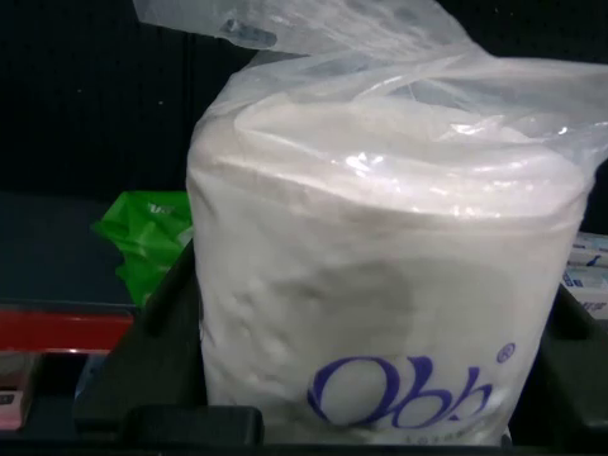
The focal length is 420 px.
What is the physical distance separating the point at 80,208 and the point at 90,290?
0.104 metres

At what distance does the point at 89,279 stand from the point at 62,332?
51 mm

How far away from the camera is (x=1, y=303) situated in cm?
36.5

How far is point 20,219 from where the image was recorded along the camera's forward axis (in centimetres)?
42.0

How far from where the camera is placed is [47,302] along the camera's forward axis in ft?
1.226

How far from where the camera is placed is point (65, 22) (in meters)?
0.468

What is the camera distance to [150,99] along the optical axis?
1.730 ft

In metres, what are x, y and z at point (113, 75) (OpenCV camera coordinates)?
(-0.230, -0.185, 0.506)

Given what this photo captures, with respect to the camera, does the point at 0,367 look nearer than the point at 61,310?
No

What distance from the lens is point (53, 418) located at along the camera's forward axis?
672 millimetres

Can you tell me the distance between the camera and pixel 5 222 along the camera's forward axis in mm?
414

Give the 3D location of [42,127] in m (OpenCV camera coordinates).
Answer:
(-0.328, -0.127, 0.529)

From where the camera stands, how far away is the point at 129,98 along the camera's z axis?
0.523 metres

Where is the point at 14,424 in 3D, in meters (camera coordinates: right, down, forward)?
(-0.442, 0.301, 0.645)

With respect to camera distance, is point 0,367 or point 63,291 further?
point 0,367

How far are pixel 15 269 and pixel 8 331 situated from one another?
0.181 feet

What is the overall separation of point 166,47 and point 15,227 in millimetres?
258

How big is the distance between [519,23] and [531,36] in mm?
24

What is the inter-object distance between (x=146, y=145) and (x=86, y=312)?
25.8 cm

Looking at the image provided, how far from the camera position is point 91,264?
15.84 inches
